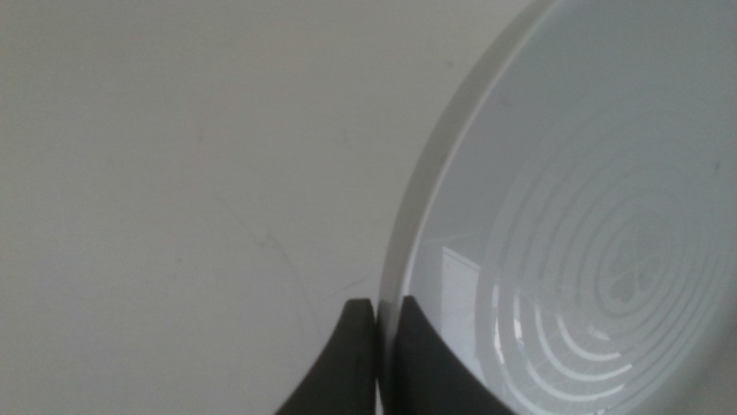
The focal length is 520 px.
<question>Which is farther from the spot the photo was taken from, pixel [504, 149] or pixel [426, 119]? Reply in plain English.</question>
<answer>Between pixel [426, 119] and pixel [504, 149], the one that lies farther from the camera is pixel [426, 119].</answer>
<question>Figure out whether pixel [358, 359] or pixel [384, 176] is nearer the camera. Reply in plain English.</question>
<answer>Looking at pixel [384, 176] and pixel [358, 359], the camera sits closer to pixel [358, 359].</answer>
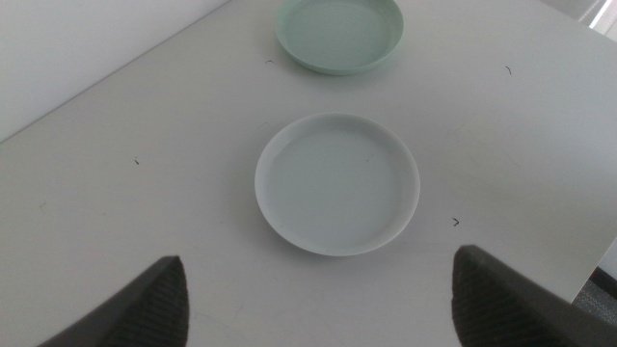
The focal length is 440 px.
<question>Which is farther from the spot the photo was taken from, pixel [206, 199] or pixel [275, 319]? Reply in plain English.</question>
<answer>Between pixel [275, 319] and pixel [206, 199], the one that lies farther from the camera is pixel [206, 199].</answer>
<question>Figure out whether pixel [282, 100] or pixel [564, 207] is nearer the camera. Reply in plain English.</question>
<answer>Looking at pixel [564, 207] and pixel [282, 100], the camera sits closer to pixel [564, 207].</answer>
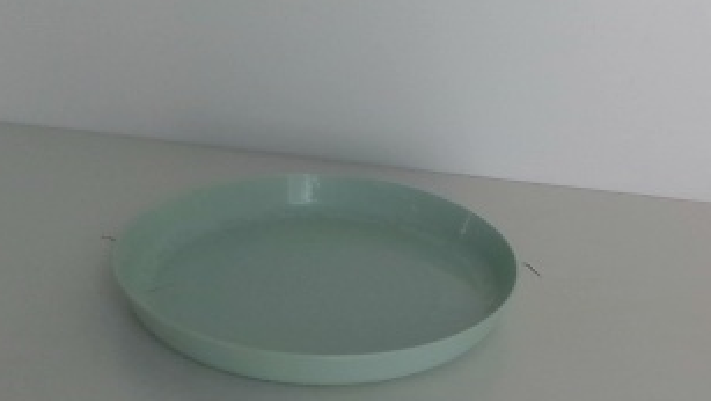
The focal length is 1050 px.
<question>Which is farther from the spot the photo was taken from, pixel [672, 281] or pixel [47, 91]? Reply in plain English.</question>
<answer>Between pixel [47, 91] and pixel [672, 281], the one that lies farther from the camera is pixel [47, 91].</answer>
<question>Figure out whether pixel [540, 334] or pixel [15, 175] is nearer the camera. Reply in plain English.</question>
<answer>Looking at pixel [15, 175] and pixel [540, 334], the camera sits closer to pixel [540, 334].</answer>
